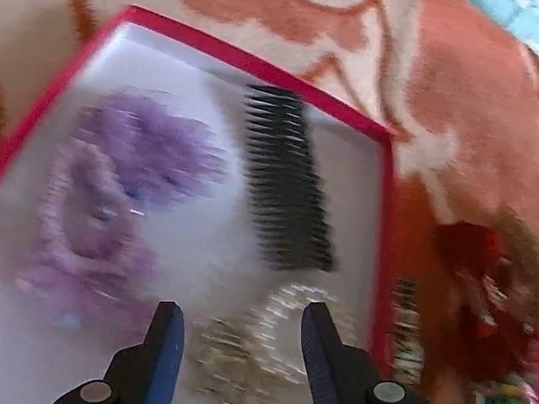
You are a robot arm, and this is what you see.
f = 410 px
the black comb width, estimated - 43mm
